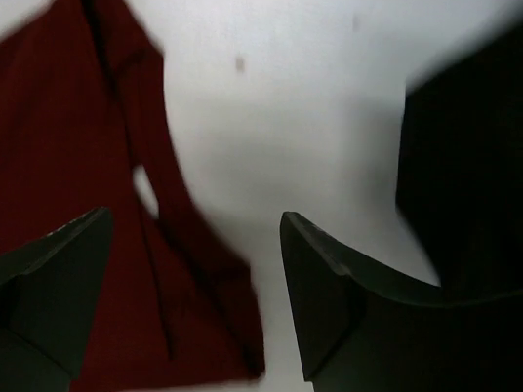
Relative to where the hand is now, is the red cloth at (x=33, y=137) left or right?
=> Left
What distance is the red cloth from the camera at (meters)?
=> 0.258 m
